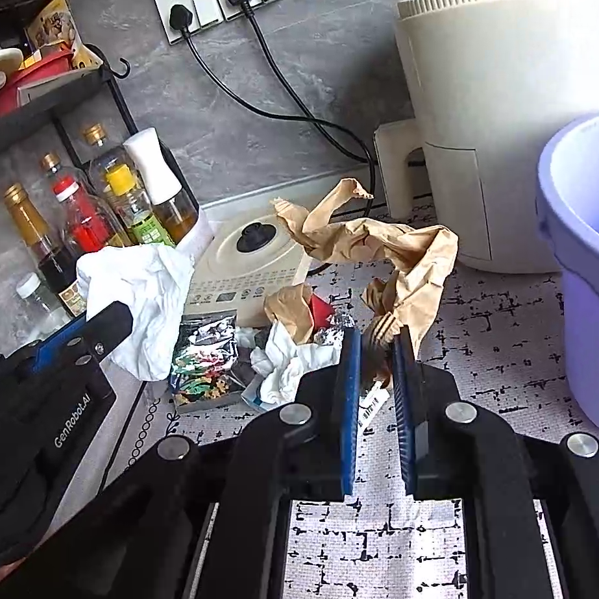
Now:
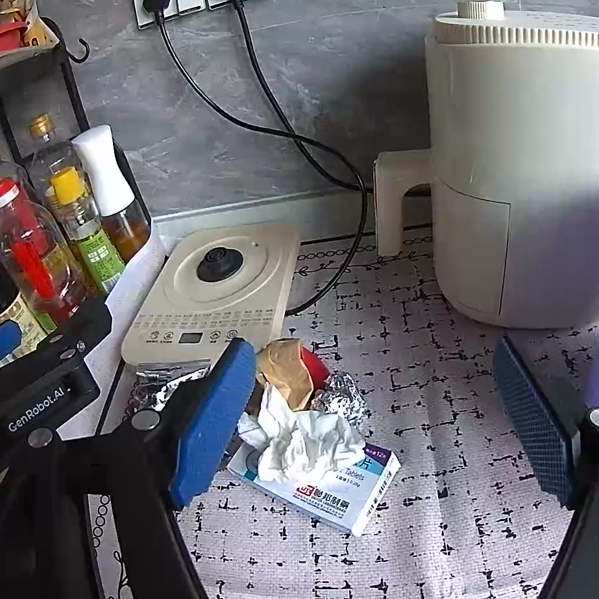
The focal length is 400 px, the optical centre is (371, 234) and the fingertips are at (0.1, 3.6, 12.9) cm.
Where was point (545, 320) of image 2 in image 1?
[538, 265]
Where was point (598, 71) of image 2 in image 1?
[538, 17]
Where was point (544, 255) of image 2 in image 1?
[520, 198]
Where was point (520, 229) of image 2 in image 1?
[492, 174]
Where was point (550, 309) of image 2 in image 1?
[540, 254]
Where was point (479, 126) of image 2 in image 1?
[437, 84]
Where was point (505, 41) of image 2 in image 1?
[451, 4]
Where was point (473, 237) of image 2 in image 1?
[453, 187]
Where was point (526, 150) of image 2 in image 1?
[482, 99]
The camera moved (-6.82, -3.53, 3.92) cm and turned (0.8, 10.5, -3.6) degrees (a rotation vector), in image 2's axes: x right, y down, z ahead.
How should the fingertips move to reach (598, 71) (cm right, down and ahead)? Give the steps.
Match in image 1: (538, 17)
Lens distortion: too large to triangulate
Estimated depth ≈ 20.0 cm
Right of the camera ≈ 13.8 cm
Down from the camera ≈ -9.9 cm
From the fingertips = (right, down, depth) − fingertips = (13.8, -9.9, 20.0) − (0.1, 3.6, 12.9) = (13.7, -13.5, 7.1) cm
Is that point where the fingertips would close? no
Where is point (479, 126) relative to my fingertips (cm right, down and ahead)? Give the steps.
Match in image 1: (437, 84)
Lens distortion: small
Without the rotation = (437, 84) rotated by (-0.8, -10.5, 3.6) degrees = (372, 95)
Shift in x = 372 − 479 = -107 px
Pixels from centre = 372 − 371 = 1 px
Depth = (focal length × move right − pixels from centre × move ahead) / shift = (400 × (-6.82) − 1 × 3.92) / (-107) = (-2728 − 3.92) / (-107) = -2731.92 / (-107) = 25.5 cm
Right of the camera ≈ 7.2 cm
Down from the camera ≈ -7.3 cm
From the fingertips = (right, down, depth) − fingertips = (7.2, -7.3, 25.5) − (0.1, 3.6, 12.9) = (7.1, -10.9, 12.6) cm
Is that point where the fingertips would close? no
